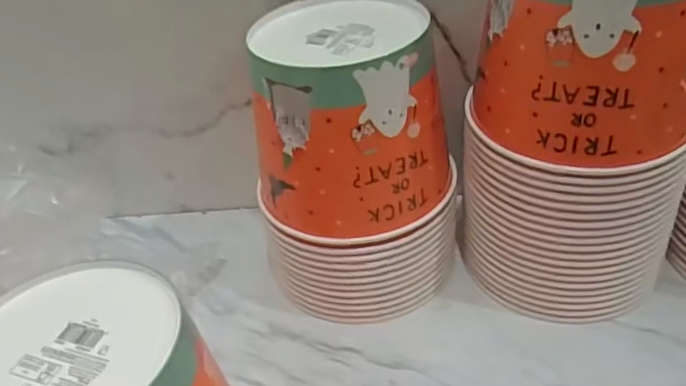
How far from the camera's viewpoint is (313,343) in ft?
1.619

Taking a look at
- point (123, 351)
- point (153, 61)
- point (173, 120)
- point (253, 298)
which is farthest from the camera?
point (153, 61)

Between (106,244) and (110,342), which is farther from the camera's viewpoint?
(106,244)

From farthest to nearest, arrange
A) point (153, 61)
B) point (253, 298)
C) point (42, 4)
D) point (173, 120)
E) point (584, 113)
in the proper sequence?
point (153, 61), point (42, 4), point (173, 120), point (253, 298), point (584, 113)

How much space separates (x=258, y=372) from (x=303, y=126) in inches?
7.70

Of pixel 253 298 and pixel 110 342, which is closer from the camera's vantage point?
pixel 110 342

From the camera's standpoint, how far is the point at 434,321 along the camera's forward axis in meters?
0.501

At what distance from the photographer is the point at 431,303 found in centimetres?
51.9

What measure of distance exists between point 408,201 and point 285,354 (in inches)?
6.20

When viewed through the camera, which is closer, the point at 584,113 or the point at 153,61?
the point at 584,113

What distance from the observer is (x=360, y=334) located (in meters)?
0.500

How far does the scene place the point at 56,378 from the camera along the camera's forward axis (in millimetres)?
322

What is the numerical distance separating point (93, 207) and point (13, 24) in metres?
0.211

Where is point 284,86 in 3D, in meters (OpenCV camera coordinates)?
(-0.039, -0.070, 0.411)

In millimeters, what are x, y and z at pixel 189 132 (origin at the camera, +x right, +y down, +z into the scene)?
(-148, -58, 597)

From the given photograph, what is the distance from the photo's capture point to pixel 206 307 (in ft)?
1.767

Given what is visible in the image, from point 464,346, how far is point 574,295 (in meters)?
0.095

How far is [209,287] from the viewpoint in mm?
557

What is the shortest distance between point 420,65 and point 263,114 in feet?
0.378

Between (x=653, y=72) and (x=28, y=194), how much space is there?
0.430 metres

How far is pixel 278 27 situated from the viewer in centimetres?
46.0

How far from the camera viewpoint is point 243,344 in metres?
0.497

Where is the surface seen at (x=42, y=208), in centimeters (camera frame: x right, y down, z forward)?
(-22.0, 1.1, 45.2)
